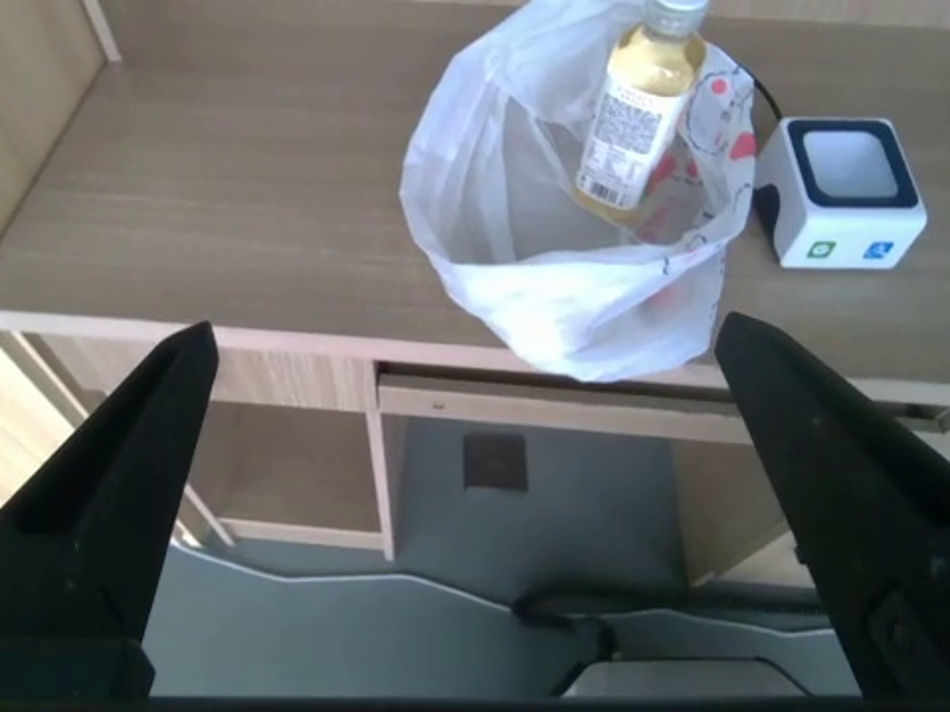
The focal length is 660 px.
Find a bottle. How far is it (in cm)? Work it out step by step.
Pixel: (662, 50)
Opposite edges: (603, 88), (677, 117)
Apparent size = √((677 - 603)² + (117 - 88)²) = 79 px
Physical size ≈ 5.6 cm
Depth = focal length · physical size / apparent size = 660 · 5.6 / 79 = 46.8 cm
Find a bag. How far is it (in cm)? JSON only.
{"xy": [590, 289], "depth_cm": 42.1}
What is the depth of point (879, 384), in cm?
47.0
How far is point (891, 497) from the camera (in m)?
0.08
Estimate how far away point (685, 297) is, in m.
0.47
